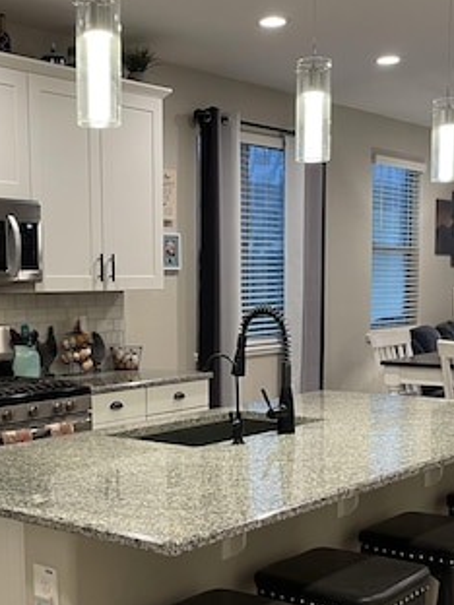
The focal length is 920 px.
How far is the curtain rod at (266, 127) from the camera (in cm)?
630.3
